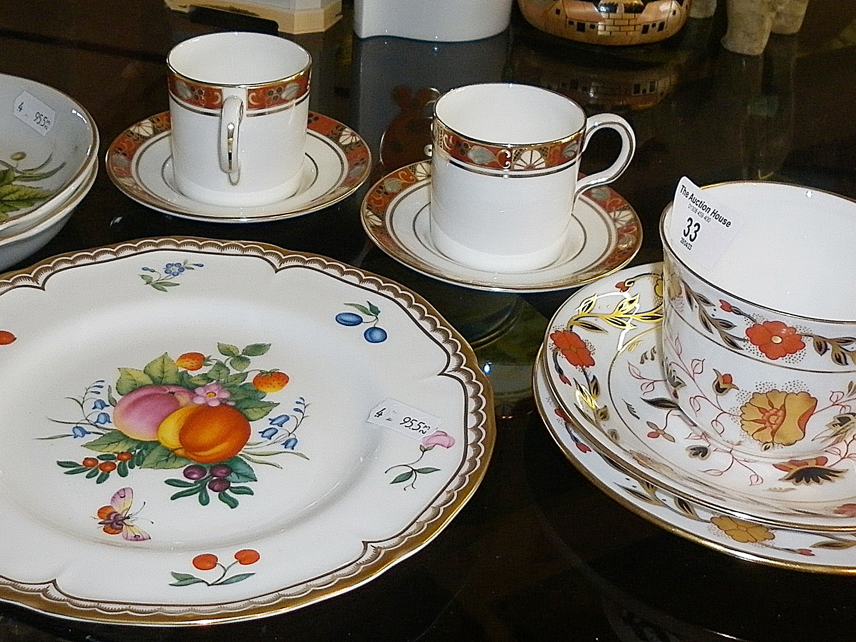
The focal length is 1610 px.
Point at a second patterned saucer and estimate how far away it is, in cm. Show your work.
Location: (574, 265)
Opposite edges: (360, 221), (637, 249)
Size in pixels = sqrt((637 - 360)^2 + (249 - 221)^2) = 278 px
Real size ≈ 11.3 cm
Distance = focal length * real size / size in pixels = 1610 * 11.3 / 278 = 65.4 cm
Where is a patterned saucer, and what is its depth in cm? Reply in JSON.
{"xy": [806, 543], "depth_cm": 48.5}
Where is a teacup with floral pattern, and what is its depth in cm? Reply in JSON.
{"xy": [800, 318], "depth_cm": 49.6}
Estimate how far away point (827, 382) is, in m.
0.511
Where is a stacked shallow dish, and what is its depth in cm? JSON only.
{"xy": [769, 490], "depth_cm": 52.1}
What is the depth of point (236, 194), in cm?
66.8
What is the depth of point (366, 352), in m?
0.570
